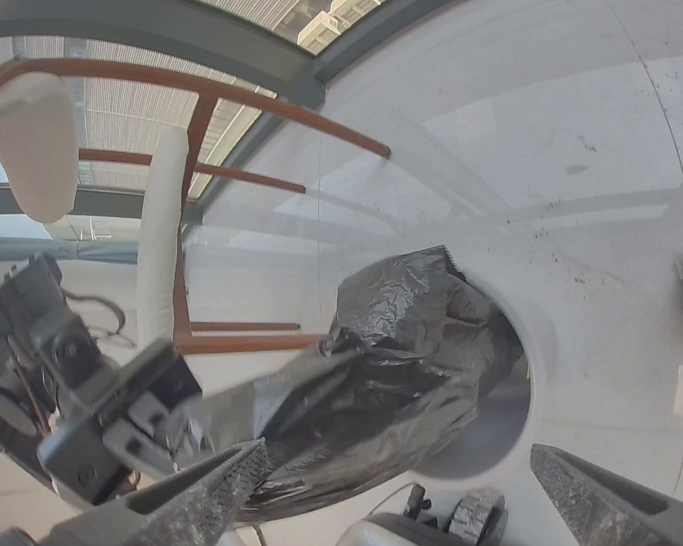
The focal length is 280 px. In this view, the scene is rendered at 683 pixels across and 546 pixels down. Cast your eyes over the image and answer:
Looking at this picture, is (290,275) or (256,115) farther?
(256,115)

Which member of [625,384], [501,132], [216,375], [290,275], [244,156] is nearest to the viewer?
[625,384]

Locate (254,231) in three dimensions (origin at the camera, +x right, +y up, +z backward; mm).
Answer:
(-359, 171, -1159)

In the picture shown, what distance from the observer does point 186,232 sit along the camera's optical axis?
2.244 metres

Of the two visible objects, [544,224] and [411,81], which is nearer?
[544,224]

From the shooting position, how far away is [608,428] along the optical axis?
239mm

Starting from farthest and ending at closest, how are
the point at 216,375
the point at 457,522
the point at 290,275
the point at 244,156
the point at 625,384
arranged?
the point at 216,375 > the point at 244,156 > the point at 290,275 > the point at 457,522 > the point at 625,384

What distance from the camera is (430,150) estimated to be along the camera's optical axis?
20.88 inches

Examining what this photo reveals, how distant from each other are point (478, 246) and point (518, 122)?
23.3 centimetres

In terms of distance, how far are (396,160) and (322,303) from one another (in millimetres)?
412

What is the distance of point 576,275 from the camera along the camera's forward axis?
0.311 metres

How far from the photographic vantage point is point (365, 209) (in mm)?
661

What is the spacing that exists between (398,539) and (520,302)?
40.2cm

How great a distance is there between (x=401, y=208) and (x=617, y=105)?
44.0cm

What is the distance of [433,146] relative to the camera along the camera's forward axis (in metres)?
0.525

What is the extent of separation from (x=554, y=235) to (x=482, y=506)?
44.0 centimetres

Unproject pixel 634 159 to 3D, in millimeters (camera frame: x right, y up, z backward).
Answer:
(398, 185, -248)

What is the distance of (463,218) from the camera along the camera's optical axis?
46.5 cm

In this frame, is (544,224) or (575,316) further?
(544,224)

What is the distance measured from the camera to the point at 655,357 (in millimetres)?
208

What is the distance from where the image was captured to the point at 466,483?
18.6 centimetres

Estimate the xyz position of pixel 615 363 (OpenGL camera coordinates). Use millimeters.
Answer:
(373, -115, -251)

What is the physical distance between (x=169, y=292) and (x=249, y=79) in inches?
28.16
